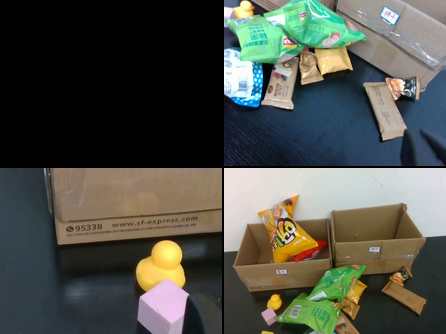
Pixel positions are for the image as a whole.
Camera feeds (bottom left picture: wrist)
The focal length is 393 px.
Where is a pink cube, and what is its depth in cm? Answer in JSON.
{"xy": [163, 311], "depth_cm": 33.3}
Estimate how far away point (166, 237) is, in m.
0.44
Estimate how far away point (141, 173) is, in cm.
37.9
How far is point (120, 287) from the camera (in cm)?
39.4
